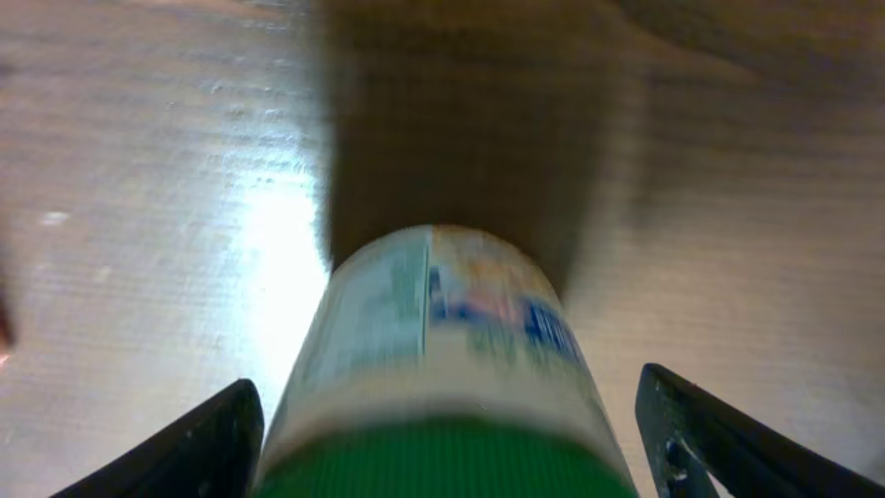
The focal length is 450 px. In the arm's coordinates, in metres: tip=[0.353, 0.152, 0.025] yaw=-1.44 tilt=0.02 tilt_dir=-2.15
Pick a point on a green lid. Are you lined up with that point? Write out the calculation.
Green lid: pixel (440, 457)
Spot straight below the gripper: (436, 313)
Offset right in the picture: about 0.001 m
Offset up in the picture: about 0.021 m (measured in the arm's xy plane; from this camera angle, the point appears below the landing spot)
Picture right, in the arm's axes = (cos(yaw), sin(yaw)) = (cos(-1.44), sin(-1.44)) = (0.130, -0.991)
Picture up, in the arm's axes = (-sin(yaw), cos(yaw)) = (0.991, 0.130)
Move = offset right * picture right + offset up * picture up = 0.001 * (0.130, -0.991) + 0.021 * (0.991, 0.130) = (0.021, 0.002) m
New position = tip + move = (0.353, 0.152) + (0.021, 0.002) = (0.374, 0.154) m
Length of the move = sqrt(0.021^2 + 0.002^2) = 0.021 m
Lined up (within 0.02 m)? 0.021 >= 0.02, so no
